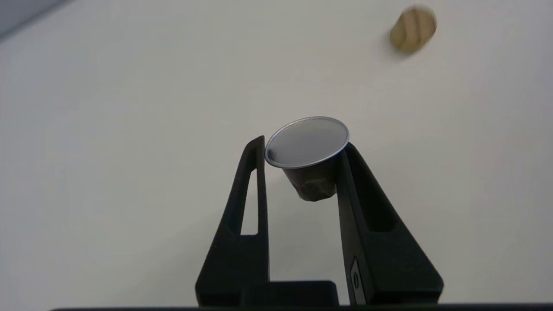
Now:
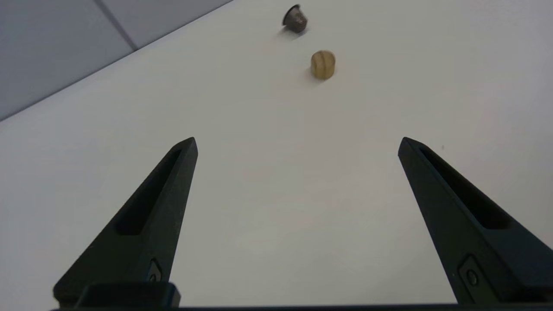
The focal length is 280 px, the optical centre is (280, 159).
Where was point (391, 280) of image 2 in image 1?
out of view
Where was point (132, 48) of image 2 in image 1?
out of view
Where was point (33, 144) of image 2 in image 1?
out of view
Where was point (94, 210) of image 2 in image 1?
[85, 245]
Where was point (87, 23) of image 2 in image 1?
out of view
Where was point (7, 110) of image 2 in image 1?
out of view
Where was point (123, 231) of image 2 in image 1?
on the gripper
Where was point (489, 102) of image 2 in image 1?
out of view
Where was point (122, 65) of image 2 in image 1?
[87, 14]
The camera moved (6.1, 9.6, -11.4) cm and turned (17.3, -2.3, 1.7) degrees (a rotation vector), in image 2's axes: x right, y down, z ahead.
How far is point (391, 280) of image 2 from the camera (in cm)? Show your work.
In image 1: out of view, so can't triangulate
Depth by eye ≈ 27.6 cm
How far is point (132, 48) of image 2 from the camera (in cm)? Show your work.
In image 1: out of view, so can't triangulate
Depth by eye ≈ 43.8 cm
